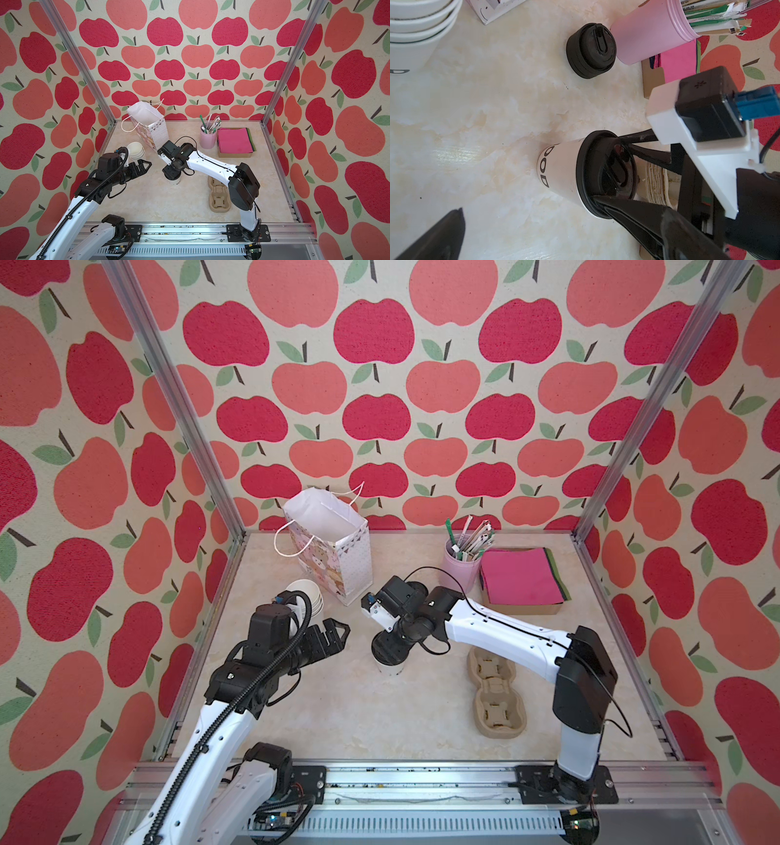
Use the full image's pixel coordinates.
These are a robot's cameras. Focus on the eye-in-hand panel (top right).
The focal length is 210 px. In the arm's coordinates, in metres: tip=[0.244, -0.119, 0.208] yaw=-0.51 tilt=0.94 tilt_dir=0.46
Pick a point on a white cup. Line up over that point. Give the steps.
White cup: pixel (559, 173)
Spot straight below the gripper: (463, 183)
Gap right in the image ≈ 0.090 m
Gap up in the image ≈ 0.010 m
Image right, in the arm's axes = (cos(yaw), sin(yaw)) = (cos(-0.51), sin(-0.51)) = (0.873, -0.488)
Image up, in the arm's axes = (-sin(yaw), cos(yaw)) = (0.488, 0.873)
Move = gap right × image right + gap up × image up = 0.090 × (0.873, -0.488) + 0.010 × (0.488, 0.873) = (0.083, -0.035) m
Goal = tip + move = (0.244, -0.119) + (0.083, -0.035) = (0.327, -0.154) m
Length of the move = √(0.083² + (-0.035)²) = 0.090 m
Already lined up (within 0.02 m)? 0.090 ≥ 0.02, so no
